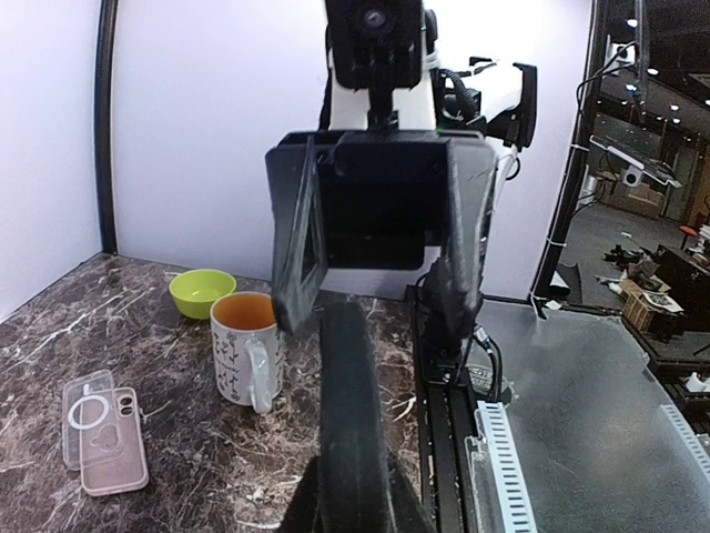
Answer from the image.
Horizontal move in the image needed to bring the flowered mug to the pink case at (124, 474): left.
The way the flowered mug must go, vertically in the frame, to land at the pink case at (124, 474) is down.
